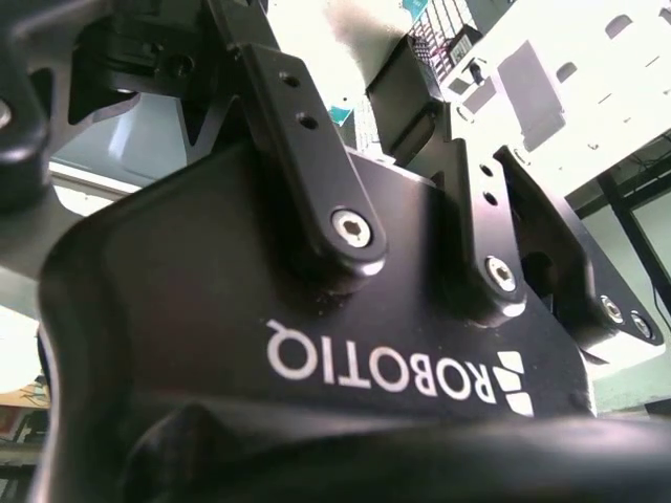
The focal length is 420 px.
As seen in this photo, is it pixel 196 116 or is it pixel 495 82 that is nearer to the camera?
pixel 196 116

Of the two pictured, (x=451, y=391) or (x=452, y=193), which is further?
(x=452, y=193)

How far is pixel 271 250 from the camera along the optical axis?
2.89 inches

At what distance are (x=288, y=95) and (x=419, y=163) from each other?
56 mm

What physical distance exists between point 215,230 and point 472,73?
171 millimetres

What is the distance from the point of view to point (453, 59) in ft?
0.662

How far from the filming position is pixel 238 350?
2.39 inches

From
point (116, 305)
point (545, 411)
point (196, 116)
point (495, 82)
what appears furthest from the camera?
point (495, 82)

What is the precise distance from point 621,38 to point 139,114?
365mm

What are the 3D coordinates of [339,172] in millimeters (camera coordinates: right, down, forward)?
(1, -15, 82)

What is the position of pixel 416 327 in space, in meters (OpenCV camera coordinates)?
(0.016, 0.015, 0.079)

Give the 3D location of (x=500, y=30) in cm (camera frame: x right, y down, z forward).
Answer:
(7.5, -9.8, 18.4)

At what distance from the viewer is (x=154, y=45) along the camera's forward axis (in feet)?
0.369

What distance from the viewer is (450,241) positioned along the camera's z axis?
3.73 inches

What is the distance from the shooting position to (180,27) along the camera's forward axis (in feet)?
0.373

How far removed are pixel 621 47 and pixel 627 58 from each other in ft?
0.040

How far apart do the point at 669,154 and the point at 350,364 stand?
83.45 inches

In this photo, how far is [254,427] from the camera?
0.183 ft

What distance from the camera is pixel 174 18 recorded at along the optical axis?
4.42 inches

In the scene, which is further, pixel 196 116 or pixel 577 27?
pixel 577 27

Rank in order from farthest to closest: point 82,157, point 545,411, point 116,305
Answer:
1. point 82,157
2. point 545,411
3. point 116,305

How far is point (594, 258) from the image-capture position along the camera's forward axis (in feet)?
0.385
